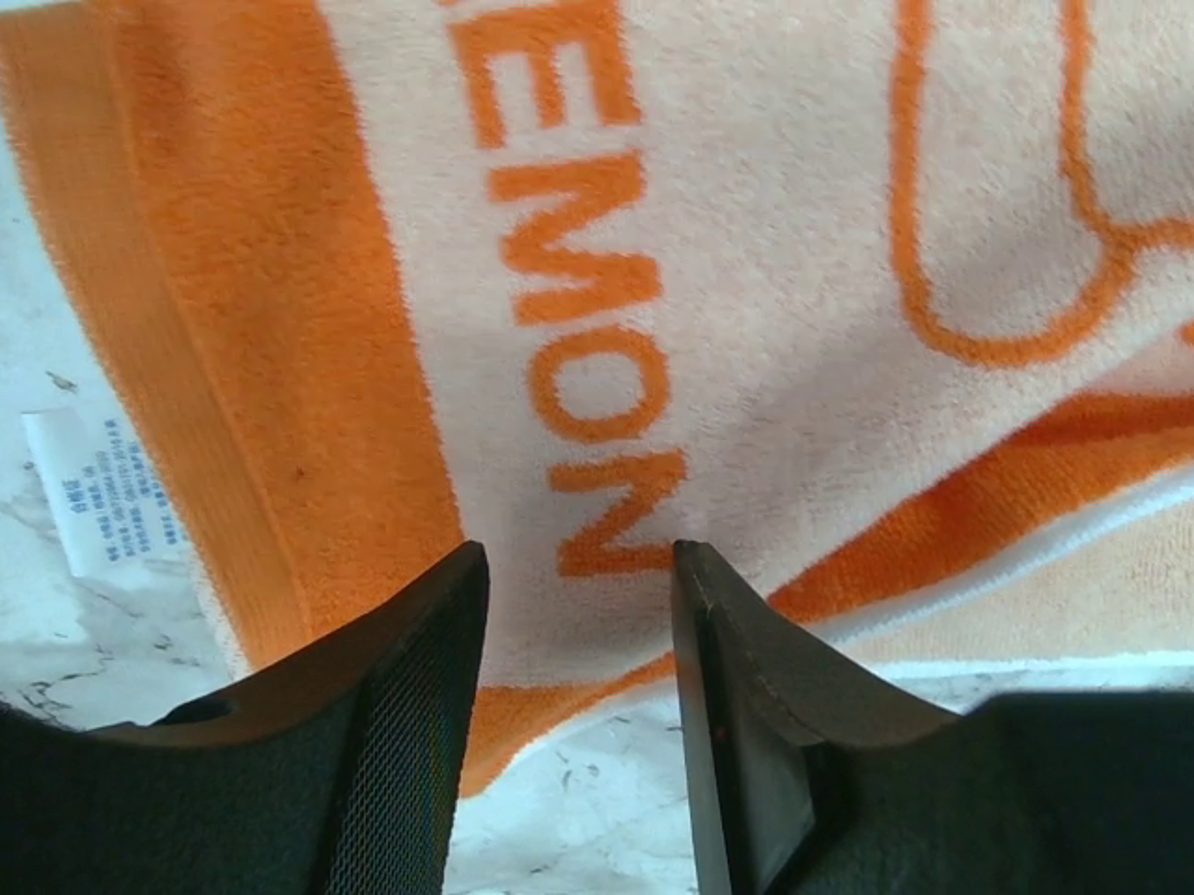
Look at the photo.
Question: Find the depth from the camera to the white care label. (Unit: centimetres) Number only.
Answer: 15.3

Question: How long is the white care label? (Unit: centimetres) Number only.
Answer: 3.3

